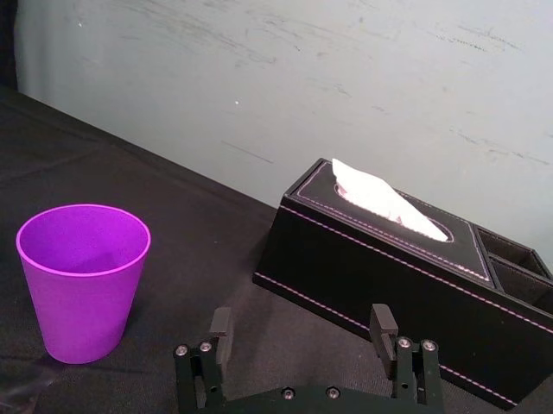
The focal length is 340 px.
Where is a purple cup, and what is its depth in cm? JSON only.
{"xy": [83, 252], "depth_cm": 21.7}
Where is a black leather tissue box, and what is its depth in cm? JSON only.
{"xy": [473, 292], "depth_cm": 24.5}
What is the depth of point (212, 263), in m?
0.32
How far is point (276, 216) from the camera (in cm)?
27.9
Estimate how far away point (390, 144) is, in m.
0.61
